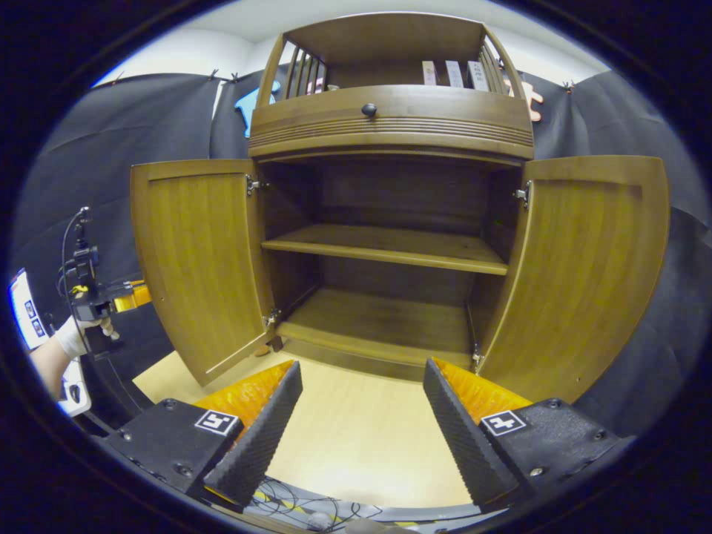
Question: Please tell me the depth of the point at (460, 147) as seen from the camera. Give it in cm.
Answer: 31 cm

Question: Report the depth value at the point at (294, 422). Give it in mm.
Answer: 416 mm

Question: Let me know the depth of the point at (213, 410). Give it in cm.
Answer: 7 cm

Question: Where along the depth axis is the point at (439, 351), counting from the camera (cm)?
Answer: 55 cm

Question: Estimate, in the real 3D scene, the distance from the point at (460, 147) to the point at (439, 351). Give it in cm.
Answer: 53 cm

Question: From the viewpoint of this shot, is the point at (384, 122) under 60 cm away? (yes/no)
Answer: yes

